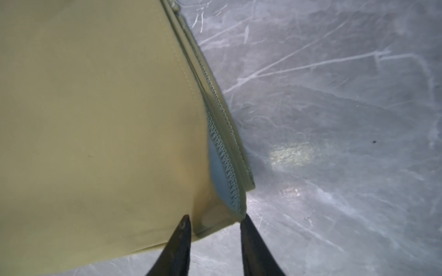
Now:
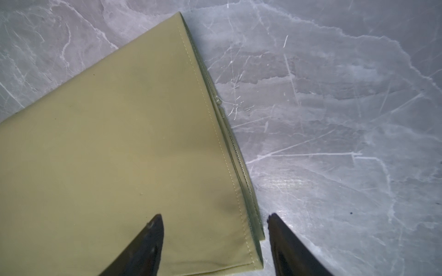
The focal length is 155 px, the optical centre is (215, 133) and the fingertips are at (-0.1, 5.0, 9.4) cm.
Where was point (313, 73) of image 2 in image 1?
out of view
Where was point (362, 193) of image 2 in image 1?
[391, 110]
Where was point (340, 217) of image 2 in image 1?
[359, 150]
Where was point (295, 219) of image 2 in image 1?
[295, 161]
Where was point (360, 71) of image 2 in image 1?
out of view
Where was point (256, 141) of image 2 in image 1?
[234, 59]
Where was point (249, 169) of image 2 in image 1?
[228, 101]
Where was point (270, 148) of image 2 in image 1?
[254, 66]
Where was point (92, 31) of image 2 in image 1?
out of view
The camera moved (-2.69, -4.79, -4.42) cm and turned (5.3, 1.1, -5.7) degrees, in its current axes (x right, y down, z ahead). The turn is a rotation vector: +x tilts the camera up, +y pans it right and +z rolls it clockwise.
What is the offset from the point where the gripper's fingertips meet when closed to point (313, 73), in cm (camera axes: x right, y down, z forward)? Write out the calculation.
Same point in image 1: out of view, so can't triangulate
Estimated depth: about 15.6 cm
Right of the camera: about 9.9 cm
Down from the camera: about -5.6 cm
From the fingertips = (right, down, depth) - fingertips = (9.9, -5.6, 15.6) - (-0.1, 5.0, 9.4) = (10.0, -10.6, 6.2) cm
Would closing now pinch that exact spot? no
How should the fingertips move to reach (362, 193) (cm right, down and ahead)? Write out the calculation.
Same point in image 1: (391, 110)
Lens distortion: small, but non-square pixels can throw off triangulation
Estimated depth: about 15.3 cm
Right of the camera: about 14.5 cm
Down from the camera: about 5.5 cm
From the fingertips = (right, down, depth) - fingertips = (14.5, 5.5, 15.3) - (-0.1, 5.0, 9.4) = (14.6, 0.5, 5.9) cm
Would closing now pinch that exact spot? no
